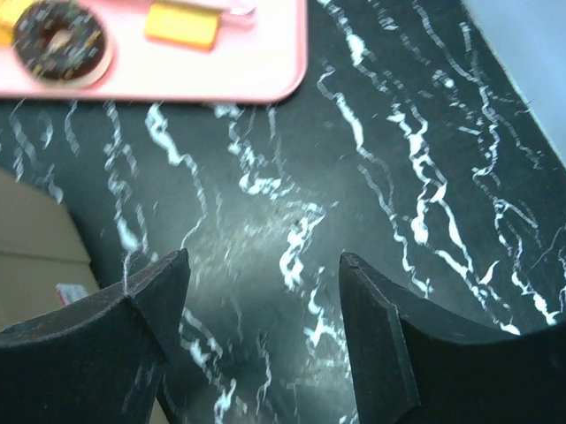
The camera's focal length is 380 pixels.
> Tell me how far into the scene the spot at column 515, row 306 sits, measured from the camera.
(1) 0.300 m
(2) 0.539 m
1
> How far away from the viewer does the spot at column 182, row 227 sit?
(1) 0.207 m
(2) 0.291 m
2
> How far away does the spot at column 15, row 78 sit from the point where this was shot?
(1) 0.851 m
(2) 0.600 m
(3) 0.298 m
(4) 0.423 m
3
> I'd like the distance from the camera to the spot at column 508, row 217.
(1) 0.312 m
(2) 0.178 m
1
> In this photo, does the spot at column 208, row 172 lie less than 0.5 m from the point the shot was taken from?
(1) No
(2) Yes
2
